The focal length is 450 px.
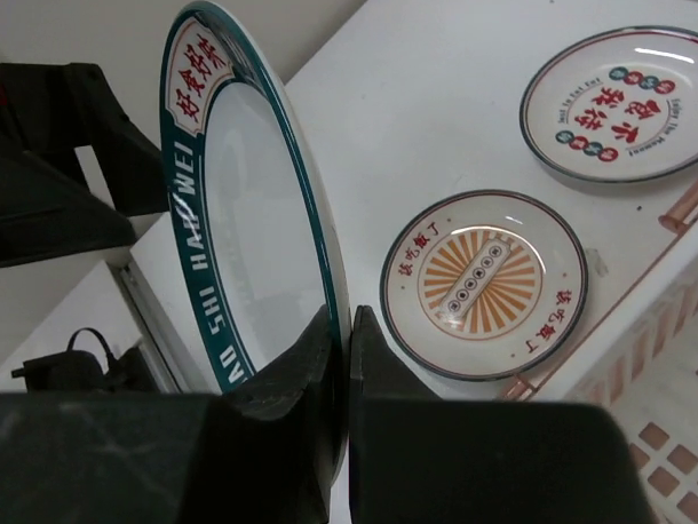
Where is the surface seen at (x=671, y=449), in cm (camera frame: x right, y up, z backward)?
(23.8, -13.8, -32.1)

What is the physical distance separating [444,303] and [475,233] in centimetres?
8.2

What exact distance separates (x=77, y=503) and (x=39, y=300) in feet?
2.715

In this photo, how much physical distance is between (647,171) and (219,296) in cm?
40.4

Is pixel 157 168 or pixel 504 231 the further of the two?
pixel 504 231

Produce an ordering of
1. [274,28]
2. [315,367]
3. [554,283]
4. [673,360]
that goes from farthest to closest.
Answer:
[274,28], [554,283], [673,360], [315,367]

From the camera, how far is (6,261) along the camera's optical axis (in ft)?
0.778

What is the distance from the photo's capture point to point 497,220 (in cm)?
46.6

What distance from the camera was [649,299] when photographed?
232mm

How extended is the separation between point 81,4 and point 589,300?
65.0 centimetres

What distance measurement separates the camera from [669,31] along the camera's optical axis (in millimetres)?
447

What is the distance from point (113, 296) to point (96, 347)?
0.077 meters

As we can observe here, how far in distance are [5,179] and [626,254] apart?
1.505 feet

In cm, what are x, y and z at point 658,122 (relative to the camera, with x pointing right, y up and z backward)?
(30.7, 13.8, -42.8)

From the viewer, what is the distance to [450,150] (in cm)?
53.1

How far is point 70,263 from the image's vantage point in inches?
27.95

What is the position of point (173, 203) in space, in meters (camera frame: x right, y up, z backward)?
(-0.099, 0.033, -0.256)

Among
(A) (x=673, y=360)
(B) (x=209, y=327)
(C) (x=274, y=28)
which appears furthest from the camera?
(C) (x=274, y=28)

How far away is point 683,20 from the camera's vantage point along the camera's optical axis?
1.527 feet

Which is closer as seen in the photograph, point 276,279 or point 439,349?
point 276,279

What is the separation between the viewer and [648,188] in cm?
41.2

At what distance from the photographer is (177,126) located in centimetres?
23.2

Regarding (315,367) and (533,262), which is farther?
(533,262)
